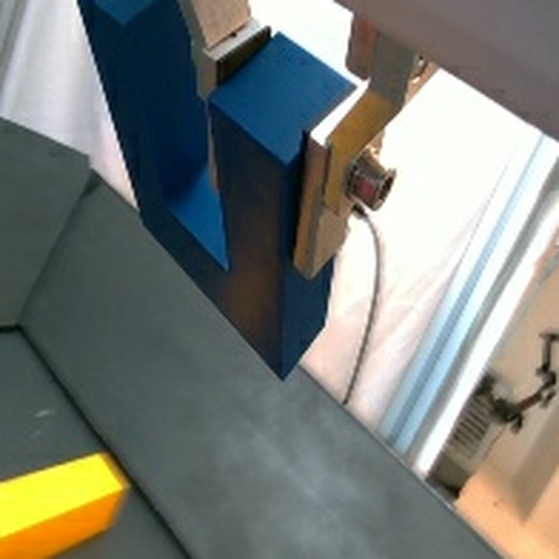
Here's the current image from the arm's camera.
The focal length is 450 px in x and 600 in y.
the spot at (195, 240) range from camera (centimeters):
18.8
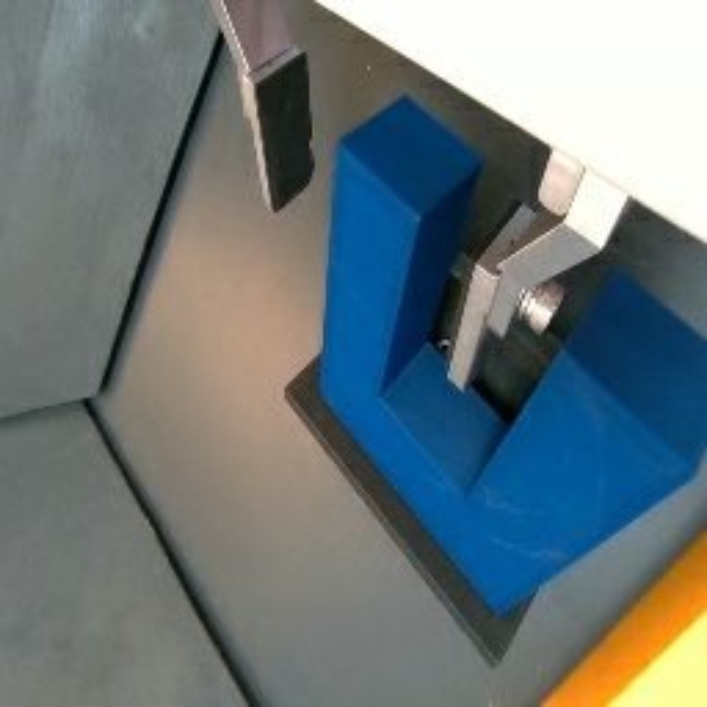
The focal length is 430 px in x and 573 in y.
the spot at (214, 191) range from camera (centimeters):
26.6
